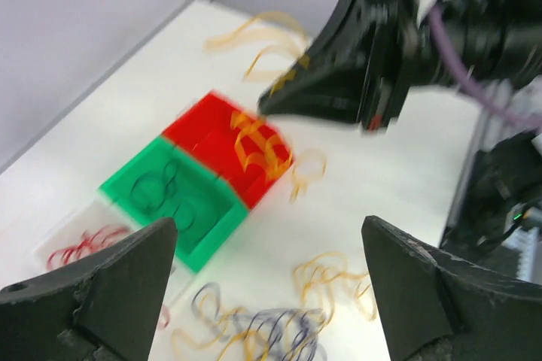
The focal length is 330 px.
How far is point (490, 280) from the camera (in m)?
0.076
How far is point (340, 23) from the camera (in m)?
0.209
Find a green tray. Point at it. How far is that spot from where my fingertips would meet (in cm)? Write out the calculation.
Where the fingertips would meet: at (269, 222), depth ≈ 14.9 cm
Green tray: at (162, 186), depth ≈ 54.0 cm
Ahead = object depth - fingertip depth = 54.0 - 14.9 = 39.1 cm
Right of the fingertips ≈ -18.1 cm
Down from the fingertips ≈ -1.1 cm
Distance = √(ahead² + right² + down²) = √(39.1² + (-18.1)² + (-1.1)²) = 43.1 cm
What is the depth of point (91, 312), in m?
0.079
